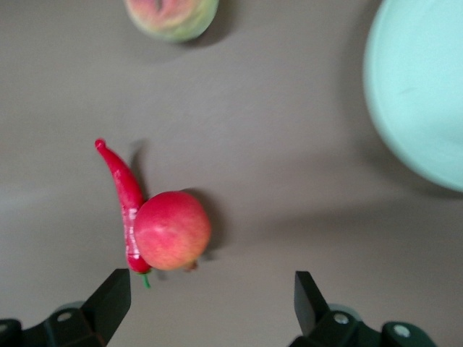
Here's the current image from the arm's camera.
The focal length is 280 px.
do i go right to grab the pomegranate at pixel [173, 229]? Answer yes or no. no
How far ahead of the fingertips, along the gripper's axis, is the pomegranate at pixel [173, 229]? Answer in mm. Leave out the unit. 93
